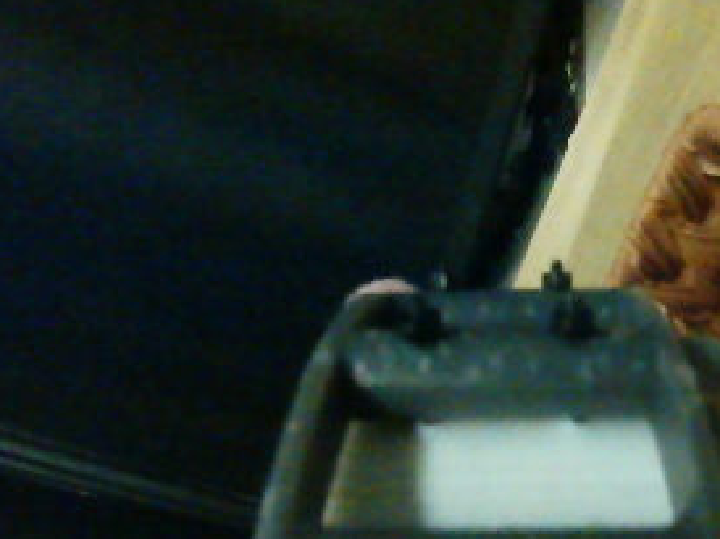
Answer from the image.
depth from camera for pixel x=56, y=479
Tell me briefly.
21.3 in or so.

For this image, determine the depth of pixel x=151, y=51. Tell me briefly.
I'd estimate 18.6 in.

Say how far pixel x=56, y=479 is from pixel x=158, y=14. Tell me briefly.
Roughly 12.7 in.

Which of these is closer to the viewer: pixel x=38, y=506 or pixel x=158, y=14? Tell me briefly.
Pixel x=158, y=14, it seems.

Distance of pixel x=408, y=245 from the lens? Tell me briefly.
It's roughly 20.0 in from the lens.

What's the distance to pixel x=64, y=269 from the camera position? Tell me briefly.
Roughly 19.7 in from the viewpoint.

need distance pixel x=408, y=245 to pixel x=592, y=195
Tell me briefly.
Just about 5.3 in.

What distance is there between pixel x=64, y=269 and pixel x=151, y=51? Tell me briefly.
Just about 5.8 in.

